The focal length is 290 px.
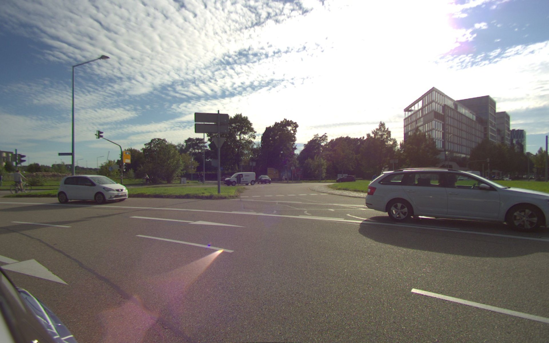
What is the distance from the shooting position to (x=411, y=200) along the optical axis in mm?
7781

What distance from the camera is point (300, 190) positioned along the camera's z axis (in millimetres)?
24411

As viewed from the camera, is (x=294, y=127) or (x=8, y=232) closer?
(x=8, y=232)

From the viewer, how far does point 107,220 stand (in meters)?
9.67

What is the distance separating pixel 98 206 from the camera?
46.0ft

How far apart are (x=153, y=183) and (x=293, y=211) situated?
41.3 m

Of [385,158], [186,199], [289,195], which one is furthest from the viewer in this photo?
[385,158]

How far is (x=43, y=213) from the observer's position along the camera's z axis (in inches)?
464

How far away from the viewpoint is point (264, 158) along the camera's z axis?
72.0 metres

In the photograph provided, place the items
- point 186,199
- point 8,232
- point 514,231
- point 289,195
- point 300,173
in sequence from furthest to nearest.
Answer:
point 300,173 > point 289,195 > point 186,199 > point 8,232 > point 514,231

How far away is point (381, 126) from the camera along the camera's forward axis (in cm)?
6489

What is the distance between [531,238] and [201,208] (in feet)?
35.1

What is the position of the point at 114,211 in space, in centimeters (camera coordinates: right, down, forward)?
(-667, 170, 1224)

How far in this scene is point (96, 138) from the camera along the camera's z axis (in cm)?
2996

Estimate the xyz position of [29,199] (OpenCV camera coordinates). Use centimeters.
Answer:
(-1541, 181, 1824)

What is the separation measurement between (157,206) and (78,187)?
16.1ft

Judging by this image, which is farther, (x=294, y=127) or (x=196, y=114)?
(x=294, y=127)

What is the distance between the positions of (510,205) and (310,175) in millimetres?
71370

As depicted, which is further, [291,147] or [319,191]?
[291,147]

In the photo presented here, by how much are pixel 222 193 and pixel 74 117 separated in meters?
13.7

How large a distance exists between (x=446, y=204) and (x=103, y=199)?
610 inches

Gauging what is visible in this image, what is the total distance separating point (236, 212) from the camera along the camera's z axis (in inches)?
423

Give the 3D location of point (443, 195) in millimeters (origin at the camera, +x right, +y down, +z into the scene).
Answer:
(4485, 631, 7377)
